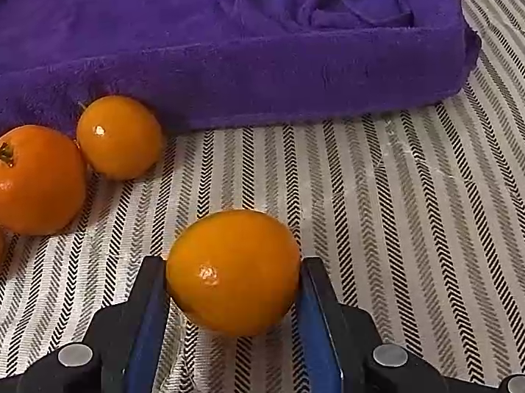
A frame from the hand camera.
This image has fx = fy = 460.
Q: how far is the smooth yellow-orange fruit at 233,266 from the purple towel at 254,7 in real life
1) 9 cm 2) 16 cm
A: 2
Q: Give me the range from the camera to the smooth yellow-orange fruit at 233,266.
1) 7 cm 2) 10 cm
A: 2
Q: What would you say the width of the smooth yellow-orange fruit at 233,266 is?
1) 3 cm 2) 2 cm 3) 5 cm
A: 1
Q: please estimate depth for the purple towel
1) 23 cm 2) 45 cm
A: 1
